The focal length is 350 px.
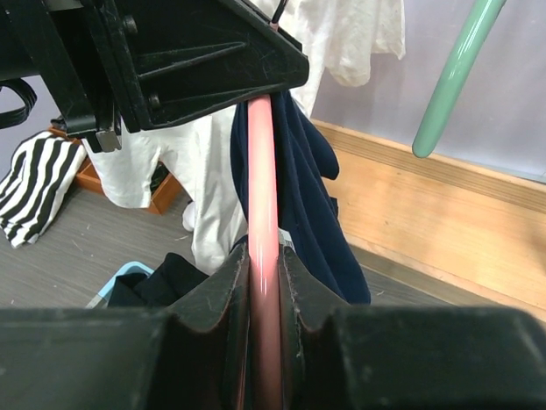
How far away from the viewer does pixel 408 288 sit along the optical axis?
51.8 centimetres

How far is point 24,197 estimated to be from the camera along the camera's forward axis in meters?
0.661

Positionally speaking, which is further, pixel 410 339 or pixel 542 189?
pixel 542 189

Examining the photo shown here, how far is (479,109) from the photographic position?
598 millimetres

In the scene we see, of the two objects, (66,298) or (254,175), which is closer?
(254,175)

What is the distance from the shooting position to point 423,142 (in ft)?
0.604

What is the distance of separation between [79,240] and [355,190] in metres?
0.512

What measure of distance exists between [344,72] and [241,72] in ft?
1.429

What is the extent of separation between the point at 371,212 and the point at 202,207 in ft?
0.986

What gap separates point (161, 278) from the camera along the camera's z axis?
0.418 m

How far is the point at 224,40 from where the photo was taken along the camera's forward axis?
13.9 cm

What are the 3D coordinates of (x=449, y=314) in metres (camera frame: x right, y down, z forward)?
(0.017, 0.011, 0.034)

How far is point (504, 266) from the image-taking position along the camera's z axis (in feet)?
1.713

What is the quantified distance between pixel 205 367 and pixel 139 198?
43.3cm

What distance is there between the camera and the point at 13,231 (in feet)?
2.043

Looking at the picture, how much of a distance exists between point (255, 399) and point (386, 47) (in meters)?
0.546

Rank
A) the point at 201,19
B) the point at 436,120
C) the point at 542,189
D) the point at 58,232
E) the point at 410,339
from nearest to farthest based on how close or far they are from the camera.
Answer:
the point at 410,339 → the point at 201,19 → the point at 436,120 → the point at 542,189 → the point at 58,232

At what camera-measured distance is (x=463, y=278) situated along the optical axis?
468mm

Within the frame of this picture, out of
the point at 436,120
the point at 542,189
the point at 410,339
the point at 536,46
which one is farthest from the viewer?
the point at 542,189

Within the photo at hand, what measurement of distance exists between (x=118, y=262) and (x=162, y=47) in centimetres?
52.9

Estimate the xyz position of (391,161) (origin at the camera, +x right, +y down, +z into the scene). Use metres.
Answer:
(0.223, -0.082, 0.652)

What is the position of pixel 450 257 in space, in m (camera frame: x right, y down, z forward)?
(0.279, 0.082, 0.538)
